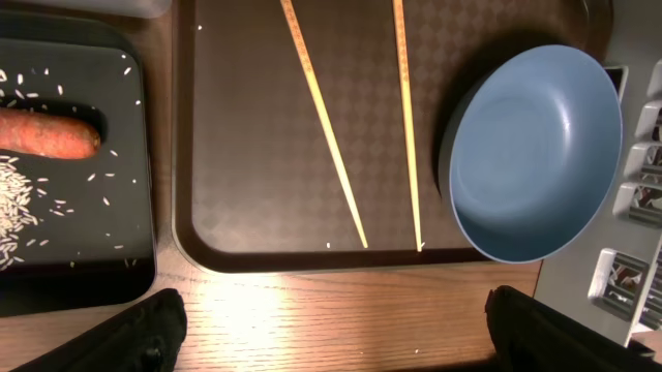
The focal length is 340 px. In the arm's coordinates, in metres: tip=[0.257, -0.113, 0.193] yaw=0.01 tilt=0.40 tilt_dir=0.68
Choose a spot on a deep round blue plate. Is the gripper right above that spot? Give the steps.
Deep round blue plate: at (536, 145)
Going straight down, the gripper lands at: (257, 178)
Gap right in the image ≈ 0.291 m
Gap up in the image ≈ 0.023 m
Image right, in the arm's axes = (cos(yaw), sin(yaw)) = (cos(0.01), sin(0.01)) = (1.000, 0.010)
Image up, in the arm's axes = (-sin(yaw), cos(yaw)) = (-0.010, 1.000)
Move = gap right * image right + gap up * image up = 0.291 * (1.000, 0.010) + 0.023 * (-0.010, 1.000) = (0.291, 0.026) m
Target = tip + move = (0.257, -0.113) + (0.291, 0.026) = (0.548, -0.087) m
Length of the move = sqrt(0.291^2 + 0.026^2) = 0.292 m
Lined up (within 0.02 m)? 0.292 >= 0.02, so no
